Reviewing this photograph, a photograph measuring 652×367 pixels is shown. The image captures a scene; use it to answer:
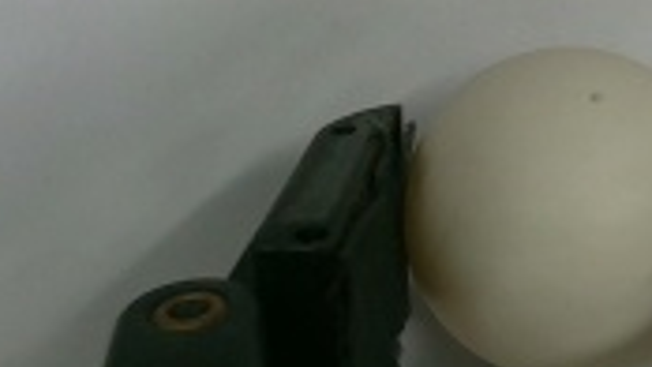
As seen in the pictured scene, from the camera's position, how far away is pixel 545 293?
7.5 centimetres

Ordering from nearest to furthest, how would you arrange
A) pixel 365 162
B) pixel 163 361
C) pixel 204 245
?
pixel 163 361 → pixel 365 162 → pixel 204 245

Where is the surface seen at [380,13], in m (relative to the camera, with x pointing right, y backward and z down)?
(0.009, -0.127, -0.027)

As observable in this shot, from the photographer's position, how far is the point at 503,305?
78 millimetres

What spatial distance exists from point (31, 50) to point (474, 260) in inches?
3.30

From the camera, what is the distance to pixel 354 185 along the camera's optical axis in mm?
82

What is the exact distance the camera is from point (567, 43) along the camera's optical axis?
0.12 meters

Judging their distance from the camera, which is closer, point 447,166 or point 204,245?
point 447,166

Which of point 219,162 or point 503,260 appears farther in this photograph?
point 219,162

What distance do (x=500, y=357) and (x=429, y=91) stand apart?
5.0 cm

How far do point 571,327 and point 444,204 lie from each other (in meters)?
0.02

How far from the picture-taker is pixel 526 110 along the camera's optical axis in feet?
0.24

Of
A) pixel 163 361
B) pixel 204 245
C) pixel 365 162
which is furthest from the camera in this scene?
pixel 204 245

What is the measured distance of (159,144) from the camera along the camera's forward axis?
126mm

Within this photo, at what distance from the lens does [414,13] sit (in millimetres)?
126

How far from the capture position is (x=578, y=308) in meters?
0.07

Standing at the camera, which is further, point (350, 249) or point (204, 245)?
point (204, 245)

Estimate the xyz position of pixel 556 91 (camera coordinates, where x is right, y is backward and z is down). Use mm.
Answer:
(22, -75, -9)

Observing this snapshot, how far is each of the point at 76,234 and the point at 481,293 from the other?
0.07 m

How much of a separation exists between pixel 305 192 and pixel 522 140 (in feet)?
0.07

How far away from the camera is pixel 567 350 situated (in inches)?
3.11

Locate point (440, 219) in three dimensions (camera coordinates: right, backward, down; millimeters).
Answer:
(12, -82, 4)
